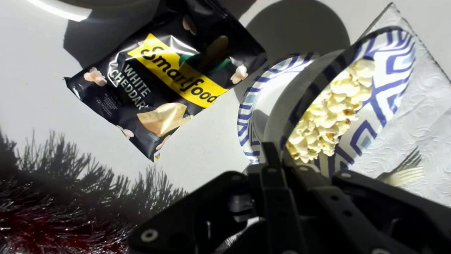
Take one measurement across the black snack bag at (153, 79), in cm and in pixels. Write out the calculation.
Actual size ~ 15.5 cm
Edges: (107, 120), (230, 13)
Apparent size = sqrt((230 - 107)**2 + (120 - 13)**2) = 163 px
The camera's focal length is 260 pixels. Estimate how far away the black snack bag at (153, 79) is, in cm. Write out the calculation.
Depth = focal length * actual size / apparent size = 260 * 15.5 / 163 = 24.7 cm
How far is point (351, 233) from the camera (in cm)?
7.8
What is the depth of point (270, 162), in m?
0.138
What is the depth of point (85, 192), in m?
0.322
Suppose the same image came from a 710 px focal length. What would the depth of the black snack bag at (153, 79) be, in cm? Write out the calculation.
Depth = focal length * actual size / apparent size = 710 * 15.5 / 163 = 67.5 cm
